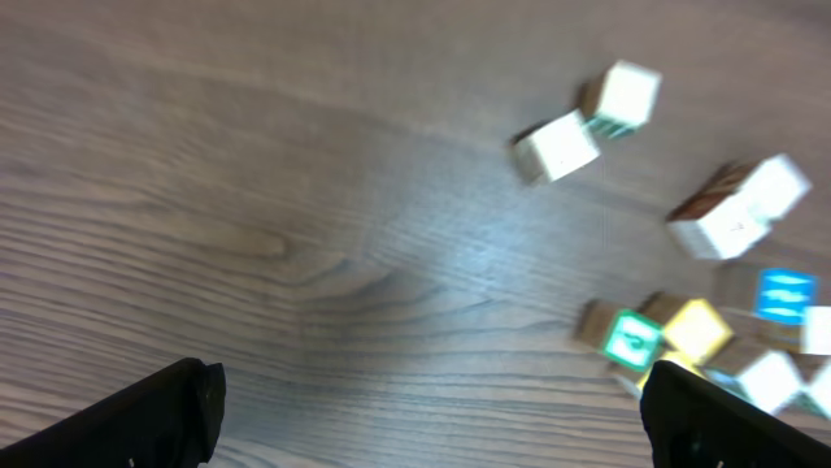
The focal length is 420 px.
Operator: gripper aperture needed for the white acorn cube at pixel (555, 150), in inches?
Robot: 1.2 in.
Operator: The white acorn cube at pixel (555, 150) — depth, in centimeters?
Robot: 24.6 cm.
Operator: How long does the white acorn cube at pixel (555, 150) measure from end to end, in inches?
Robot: 1.8 in.
